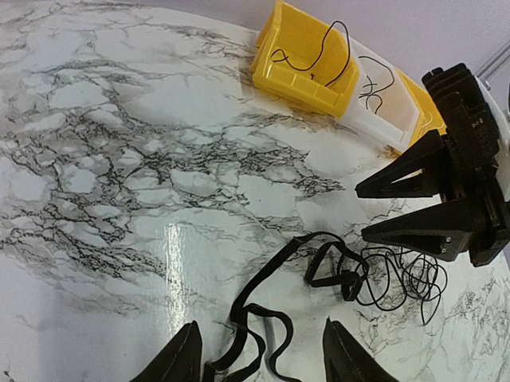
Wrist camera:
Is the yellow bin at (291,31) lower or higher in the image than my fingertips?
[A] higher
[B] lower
[A]

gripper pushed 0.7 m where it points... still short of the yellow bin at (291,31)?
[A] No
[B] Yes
[A]

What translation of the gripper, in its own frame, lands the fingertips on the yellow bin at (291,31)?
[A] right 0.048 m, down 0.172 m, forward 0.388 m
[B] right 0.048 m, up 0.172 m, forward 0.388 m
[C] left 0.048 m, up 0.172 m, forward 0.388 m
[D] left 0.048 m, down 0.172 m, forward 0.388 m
[B]

